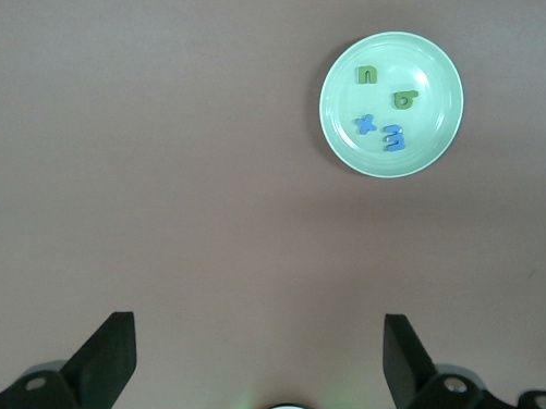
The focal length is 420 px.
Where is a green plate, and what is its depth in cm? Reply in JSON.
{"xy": [392, 95], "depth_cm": 60.0}
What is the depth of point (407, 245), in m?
0.66
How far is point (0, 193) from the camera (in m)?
0.62
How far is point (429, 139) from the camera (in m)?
0.61
